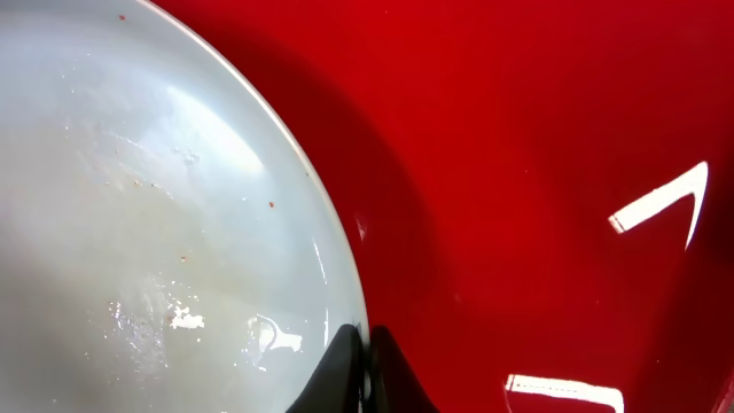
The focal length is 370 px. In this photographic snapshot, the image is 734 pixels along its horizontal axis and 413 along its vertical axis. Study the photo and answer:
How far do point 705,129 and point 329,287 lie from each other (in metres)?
0.117

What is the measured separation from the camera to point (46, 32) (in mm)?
100

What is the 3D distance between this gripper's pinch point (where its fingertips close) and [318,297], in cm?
1.9

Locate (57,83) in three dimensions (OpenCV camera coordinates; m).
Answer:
(-0.083, -0.033, 0.101)

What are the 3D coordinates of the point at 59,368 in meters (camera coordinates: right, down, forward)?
(-0.098, 0.052, 0.118)

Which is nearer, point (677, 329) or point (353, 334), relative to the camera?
point (353, 334)

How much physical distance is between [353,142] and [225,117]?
36 millimetres

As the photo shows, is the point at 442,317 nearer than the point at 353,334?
No

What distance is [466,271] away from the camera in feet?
0.387

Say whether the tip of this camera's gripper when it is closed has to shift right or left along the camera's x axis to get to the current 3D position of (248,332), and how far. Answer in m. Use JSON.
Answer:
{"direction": "left", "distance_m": 0.034}

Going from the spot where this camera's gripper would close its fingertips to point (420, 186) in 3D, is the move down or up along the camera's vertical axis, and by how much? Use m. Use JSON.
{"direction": "up", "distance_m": 0.040}

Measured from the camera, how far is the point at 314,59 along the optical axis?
0.348ft

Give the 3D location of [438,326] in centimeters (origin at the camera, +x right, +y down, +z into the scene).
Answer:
(2.5, 4.0, 12.2)

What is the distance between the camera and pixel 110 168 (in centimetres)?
10.5

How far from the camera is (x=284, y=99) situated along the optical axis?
0.109 m

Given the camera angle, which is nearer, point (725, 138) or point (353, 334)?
point (353, 334)

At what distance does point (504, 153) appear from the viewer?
0.110 m

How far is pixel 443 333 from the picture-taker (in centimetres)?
12.3

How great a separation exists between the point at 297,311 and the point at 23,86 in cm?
9.8

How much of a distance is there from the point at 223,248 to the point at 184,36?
0.057 m

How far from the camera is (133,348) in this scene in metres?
0.115

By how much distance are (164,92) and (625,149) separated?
131mm

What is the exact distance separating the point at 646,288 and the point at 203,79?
5.72 inches

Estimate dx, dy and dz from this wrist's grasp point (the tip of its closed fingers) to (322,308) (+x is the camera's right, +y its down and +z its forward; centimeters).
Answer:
(-1.1, -0.6, 1.1)

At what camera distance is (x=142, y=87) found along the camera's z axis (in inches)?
3.91
